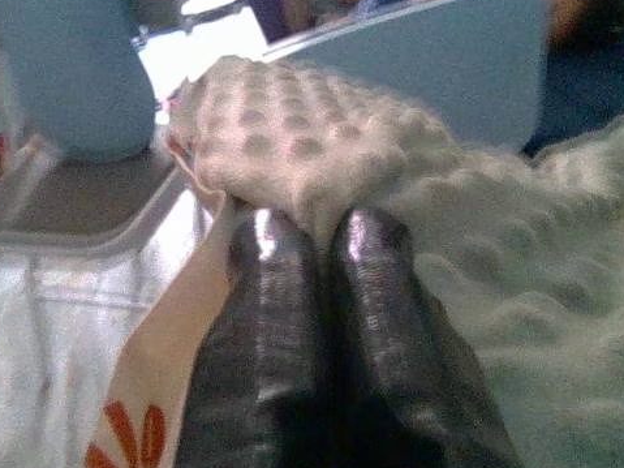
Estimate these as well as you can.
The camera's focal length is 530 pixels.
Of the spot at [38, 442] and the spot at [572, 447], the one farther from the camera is the spot at [38, 442].
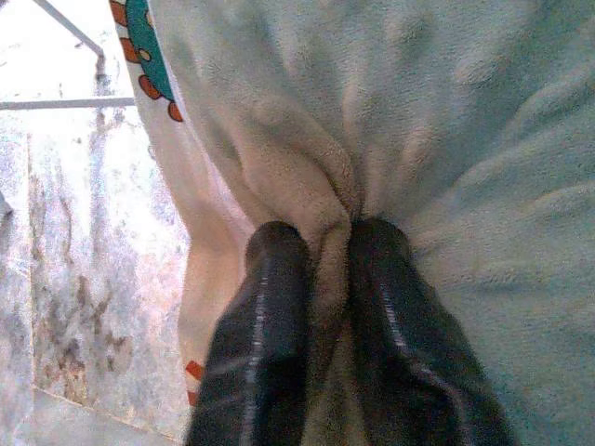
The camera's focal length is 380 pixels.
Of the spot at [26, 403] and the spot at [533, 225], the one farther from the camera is the spot at [26, 403].
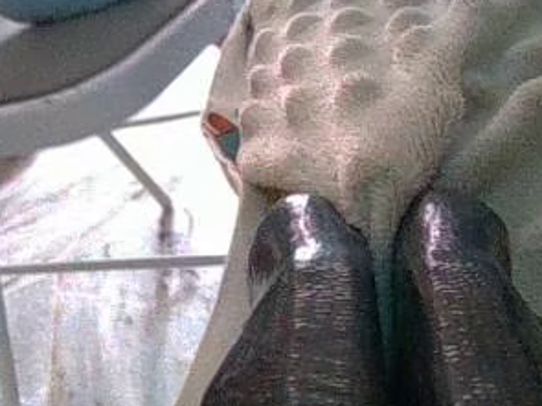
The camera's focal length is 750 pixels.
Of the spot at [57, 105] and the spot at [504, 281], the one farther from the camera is the spot at [57, 105].
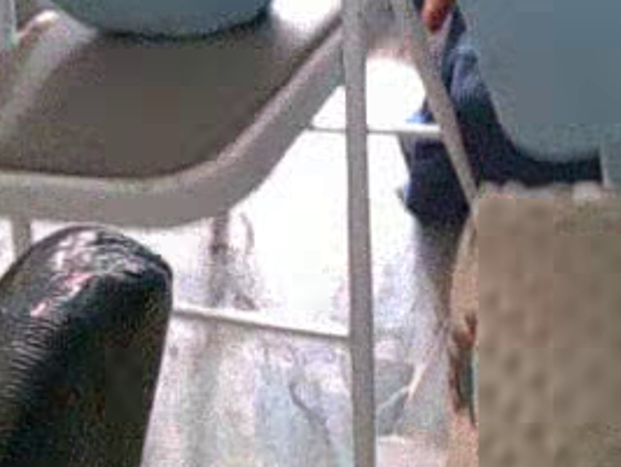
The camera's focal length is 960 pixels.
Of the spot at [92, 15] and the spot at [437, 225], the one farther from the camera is the spot at [437, 225].
